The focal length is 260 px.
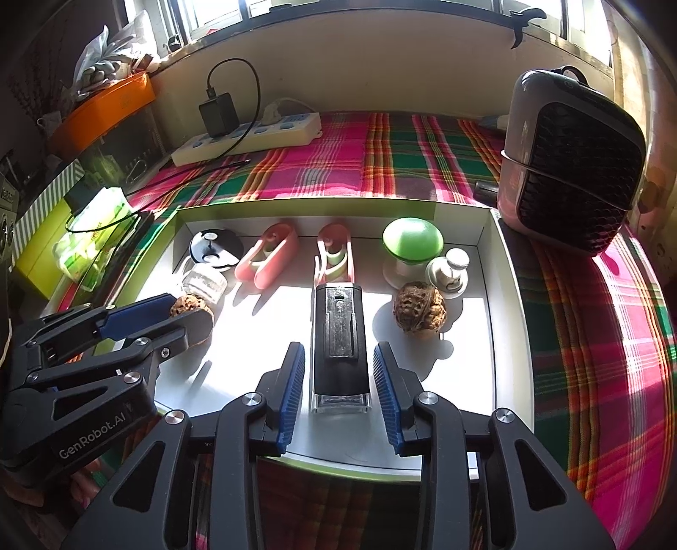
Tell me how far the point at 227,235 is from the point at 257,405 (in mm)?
147

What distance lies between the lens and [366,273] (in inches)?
6.45

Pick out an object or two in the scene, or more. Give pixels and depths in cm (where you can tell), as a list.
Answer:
- dark heater (576, 165)
- black rectangular lighter (339, 339): 11.8 cm
- small white knob (449, 269): 13.4 cm

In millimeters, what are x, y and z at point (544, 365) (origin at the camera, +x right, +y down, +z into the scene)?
(122, 48, 111)

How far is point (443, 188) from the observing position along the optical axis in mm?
213

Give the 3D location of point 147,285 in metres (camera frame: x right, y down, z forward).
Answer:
(-0.146, 0.001, 0.163)

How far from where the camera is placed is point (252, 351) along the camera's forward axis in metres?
0.14

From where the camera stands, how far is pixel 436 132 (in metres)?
0.30

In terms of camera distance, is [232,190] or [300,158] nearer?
[232,190]

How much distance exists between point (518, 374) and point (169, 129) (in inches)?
26.72

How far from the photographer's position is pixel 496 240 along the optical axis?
0.427ft

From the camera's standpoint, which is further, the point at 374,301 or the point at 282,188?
the point at 282,188

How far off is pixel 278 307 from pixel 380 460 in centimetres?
10.5

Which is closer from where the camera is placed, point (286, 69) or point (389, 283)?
point (389, 283)

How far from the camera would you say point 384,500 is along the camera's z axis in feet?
0.29

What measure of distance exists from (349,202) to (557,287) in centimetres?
16.2

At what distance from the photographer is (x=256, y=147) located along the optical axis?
316mm

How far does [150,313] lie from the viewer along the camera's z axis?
0.13 metres
